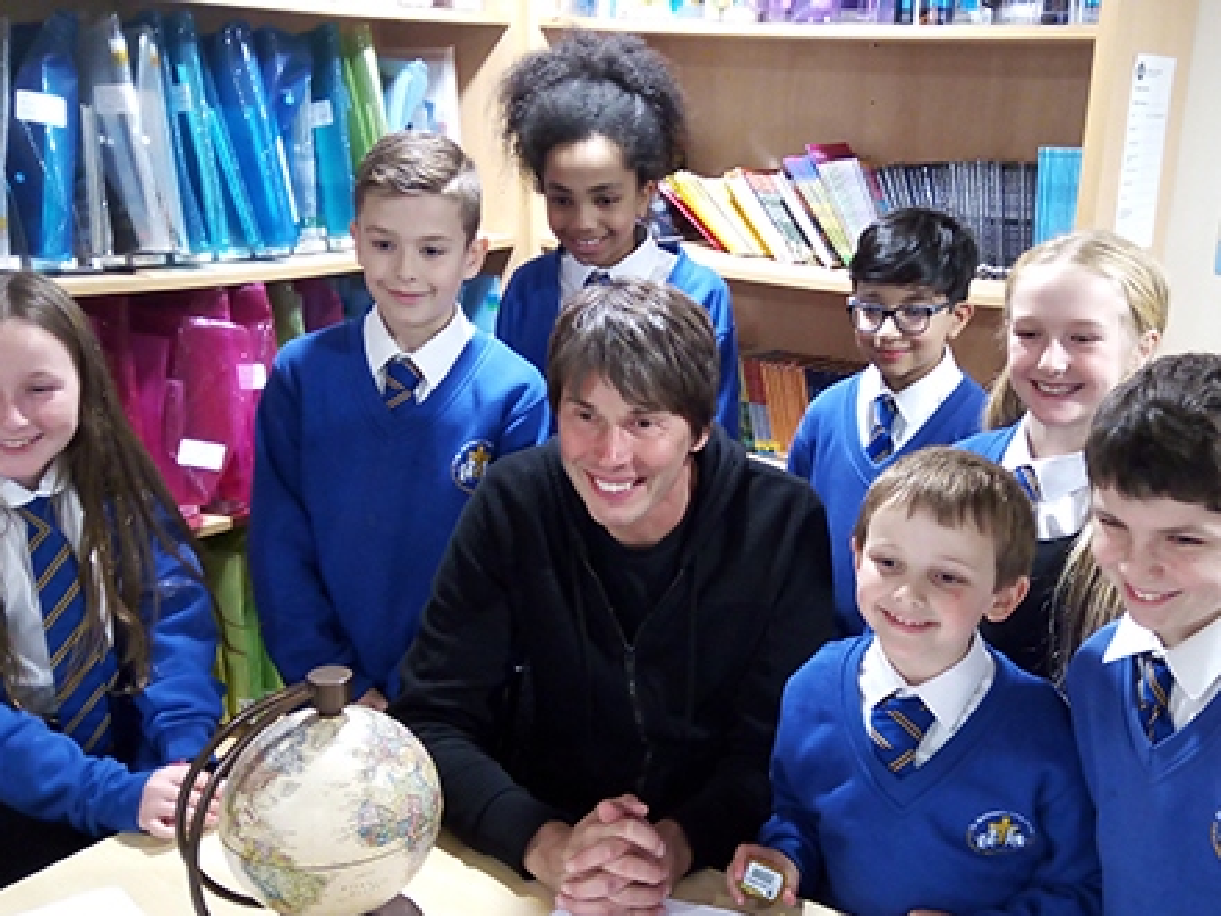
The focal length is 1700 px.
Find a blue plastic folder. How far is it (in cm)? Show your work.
Position in the image: (45, 142)
Endpoints: (43, 267), (51, 15)
Size in the image = sqrt((51 - 43)**2 + (267 - 15)**2) = 252 px
Real size ~ 35.4 cm
Depth = focal length * real size / size in the image = 1700 * 35.4 / 252 = 238.8 cm
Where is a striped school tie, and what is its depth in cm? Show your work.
Position in the image: (67, 631)
Endpoints: (37, 498), (95, 750)
Size in the image = sqrt((95 - 37)**2 + (750 - 498)**2) = 259 px
Real size ~ 30.7 cm
Depth = focal length * real size / size in the image = 1700 * 30.7 / 259 = 201.5 cm
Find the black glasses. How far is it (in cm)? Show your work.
Position in the image: (892, 312)
Endpoints: (844, 306), (953, 303)
Size in the image = sqrt((953 - 844)**2 + (306 - 303)**2) = 109 px
Real size ~ 14.7 cm
Depth = focal length * real size / size in the image = 1700 * 14.7 / 109 = 229.3 cm
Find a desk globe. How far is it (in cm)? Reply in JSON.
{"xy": [317, 831], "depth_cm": 143.0}
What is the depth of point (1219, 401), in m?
1.544
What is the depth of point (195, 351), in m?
2.664
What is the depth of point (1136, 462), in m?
1.545
